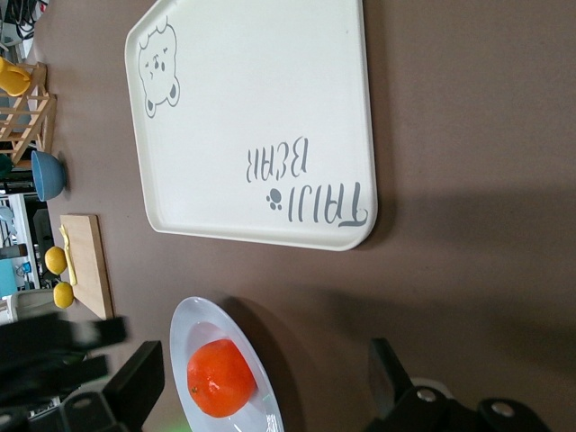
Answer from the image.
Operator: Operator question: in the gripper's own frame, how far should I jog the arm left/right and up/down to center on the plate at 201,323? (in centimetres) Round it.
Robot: Left: 9 cm; down: 9 cm
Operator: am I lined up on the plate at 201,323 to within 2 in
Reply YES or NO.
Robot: NO
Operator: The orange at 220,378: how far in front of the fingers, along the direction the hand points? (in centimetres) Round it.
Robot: 17 cm
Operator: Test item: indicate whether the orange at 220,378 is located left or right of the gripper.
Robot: Left
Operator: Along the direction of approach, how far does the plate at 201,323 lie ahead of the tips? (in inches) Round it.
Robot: 9 in
